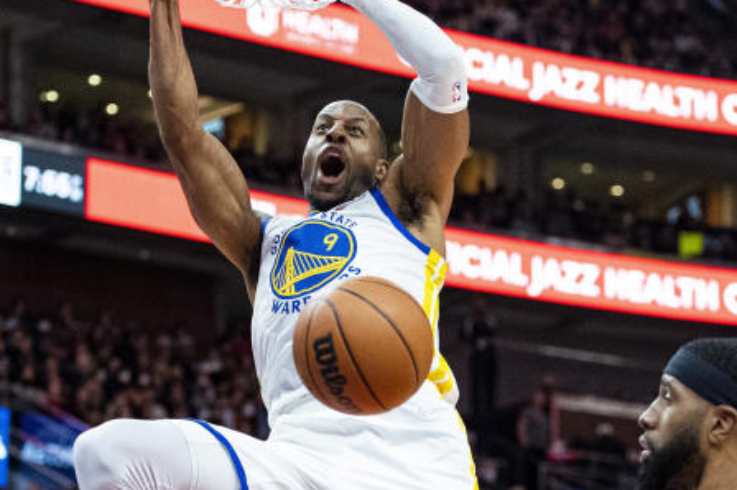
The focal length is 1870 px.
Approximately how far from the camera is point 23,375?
20.5m

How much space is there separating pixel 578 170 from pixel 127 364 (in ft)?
43.7

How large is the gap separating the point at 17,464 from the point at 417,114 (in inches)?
578

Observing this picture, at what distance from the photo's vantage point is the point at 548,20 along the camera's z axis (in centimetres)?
3021

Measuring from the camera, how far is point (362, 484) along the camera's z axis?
5824 millimetres

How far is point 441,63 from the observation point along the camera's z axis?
20.2 feet

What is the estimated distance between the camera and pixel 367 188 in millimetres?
6298

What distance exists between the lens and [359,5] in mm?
6271

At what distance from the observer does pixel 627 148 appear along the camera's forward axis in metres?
32.9

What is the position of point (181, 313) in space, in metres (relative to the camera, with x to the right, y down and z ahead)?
(-2.96, 1.08, 29.64)

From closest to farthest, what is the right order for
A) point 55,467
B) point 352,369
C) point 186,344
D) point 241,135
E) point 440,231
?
point 352,369, point 440,231, point 55,467, point 186,344, point 241,135

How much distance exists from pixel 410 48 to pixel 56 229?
2189cm

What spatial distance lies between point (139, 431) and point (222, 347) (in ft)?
70.0

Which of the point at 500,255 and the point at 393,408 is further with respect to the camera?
the point at 500,255

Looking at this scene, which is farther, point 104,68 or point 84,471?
point 104,68

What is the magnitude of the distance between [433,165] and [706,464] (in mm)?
2196

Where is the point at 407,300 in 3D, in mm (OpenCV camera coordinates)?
(113, 162, 5513)

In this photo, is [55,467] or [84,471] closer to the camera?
[84,471]

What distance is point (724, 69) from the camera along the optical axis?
103 feet

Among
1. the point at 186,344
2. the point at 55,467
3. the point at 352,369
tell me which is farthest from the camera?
the point at 186,344

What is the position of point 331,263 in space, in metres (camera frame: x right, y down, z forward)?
(-0.12, 0.06, 5.98)

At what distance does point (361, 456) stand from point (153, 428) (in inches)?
26.5

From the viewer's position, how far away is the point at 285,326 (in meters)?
6.01
